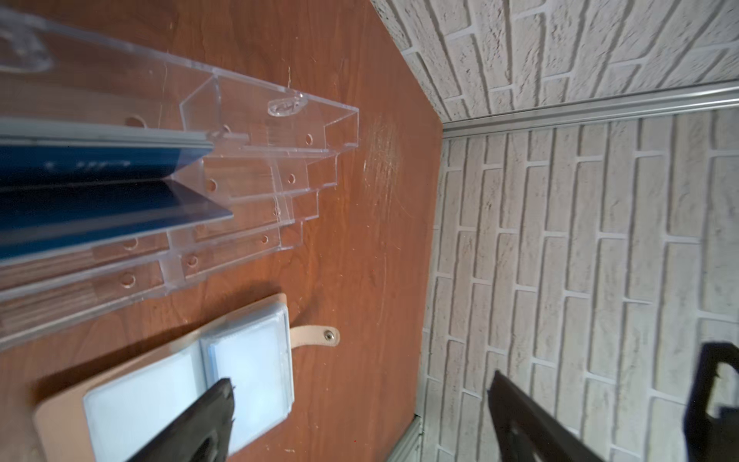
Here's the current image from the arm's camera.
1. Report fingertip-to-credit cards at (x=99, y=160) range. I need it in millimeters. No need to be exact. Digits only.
120
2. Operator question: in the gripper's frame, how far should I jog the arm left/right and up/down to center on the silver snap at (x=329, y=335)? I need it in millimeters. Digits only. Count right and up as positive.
(-37, -126)
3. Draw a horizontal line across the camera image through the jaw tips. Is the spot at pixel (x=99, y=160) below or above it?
above
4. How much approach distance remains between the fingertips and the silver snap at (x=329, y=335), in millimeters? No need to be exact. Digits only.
142
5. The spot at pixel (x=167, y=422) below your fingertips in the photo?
yes
